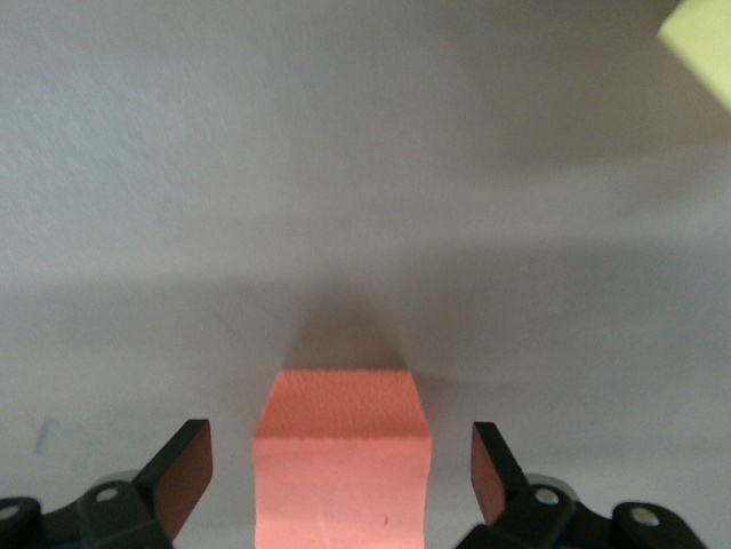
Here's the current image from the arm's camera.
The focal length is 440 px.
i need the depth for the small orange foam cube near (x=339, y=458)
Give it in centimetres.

around 13.8 centimetres

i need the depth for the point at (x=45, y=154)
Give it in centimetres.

around 18.2 centimetres

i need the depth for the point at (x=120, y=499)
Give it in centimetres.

around 10.2 centimetres

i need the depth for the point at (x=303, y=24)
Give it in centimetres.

around 17.5 centimetres

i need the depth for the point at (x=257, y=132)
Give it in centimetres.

around 18.2 centimetres

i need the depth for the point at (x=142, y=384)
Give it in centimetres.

around 20.0 centimetres

